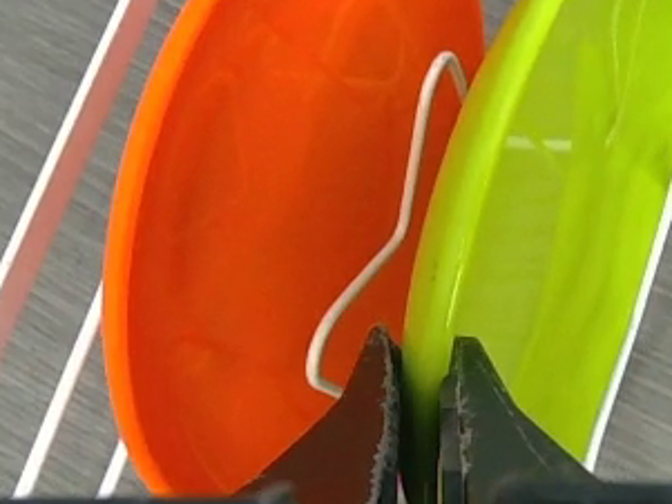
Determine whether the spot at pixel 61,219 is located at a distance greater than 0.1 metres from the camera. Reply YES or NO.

YES

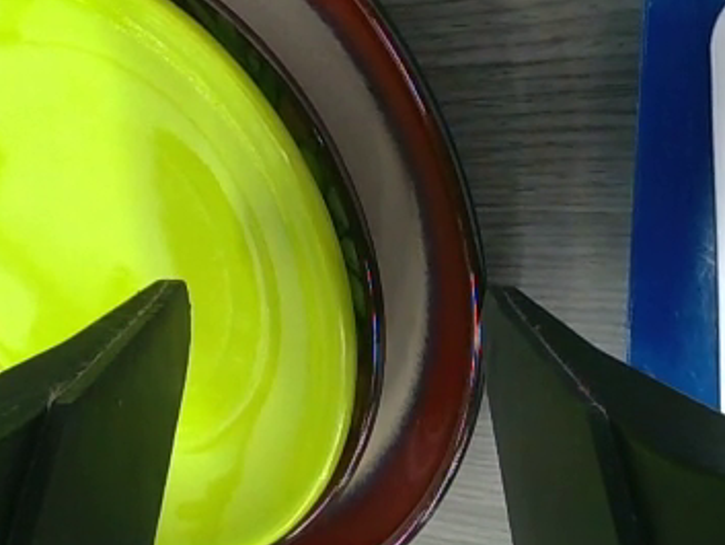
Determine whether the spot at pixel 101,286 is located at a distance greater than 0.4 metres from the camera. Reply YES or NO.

NO

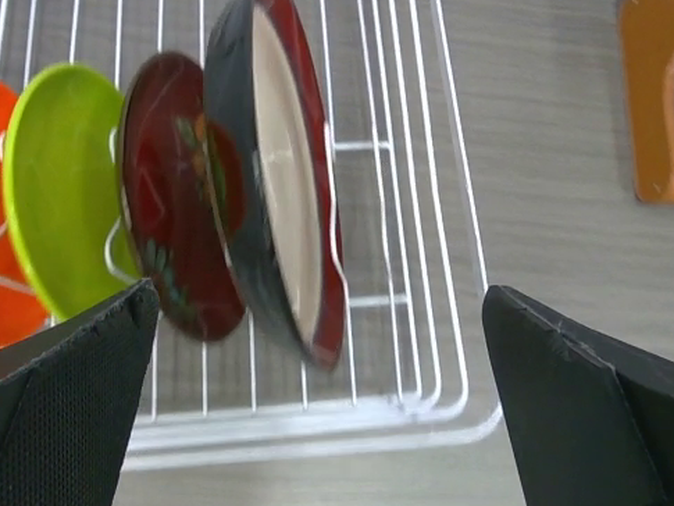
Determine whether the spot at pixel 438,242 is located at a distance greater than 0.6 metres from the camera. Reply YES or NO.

NO

